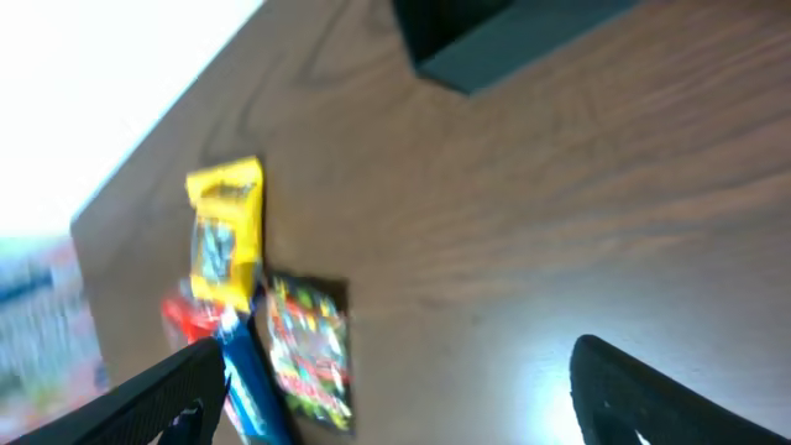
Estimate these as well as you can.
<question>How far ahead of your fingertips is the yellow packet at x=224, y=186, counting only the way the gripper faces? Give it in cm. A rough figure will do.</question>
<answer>~35 cm</answer>
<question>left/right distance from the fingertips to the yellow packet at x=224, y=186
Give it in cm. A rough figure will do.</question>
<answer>Left 19 cm</answer>
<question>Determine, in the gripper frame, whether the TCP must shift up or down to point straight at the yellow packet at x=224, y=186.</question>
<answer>Down</answer>
